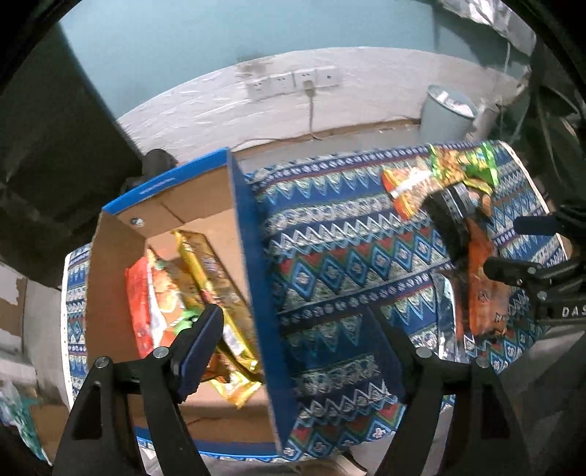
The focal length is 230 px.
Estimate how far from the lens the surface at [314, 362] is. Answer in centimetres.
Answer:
22.2 centimetres.
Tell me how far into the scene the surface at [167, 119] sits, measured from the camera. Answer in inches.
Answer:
25.6 inches.
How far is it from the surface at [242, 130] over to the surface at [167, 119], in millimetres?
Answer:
307 millimetres.
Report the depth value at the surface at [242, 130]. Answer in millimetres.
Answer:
803 millimetres.
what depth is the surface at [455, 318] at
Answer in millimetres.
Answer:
207 millimetres.
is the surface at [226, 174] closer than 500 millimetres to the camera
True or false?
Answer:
True.
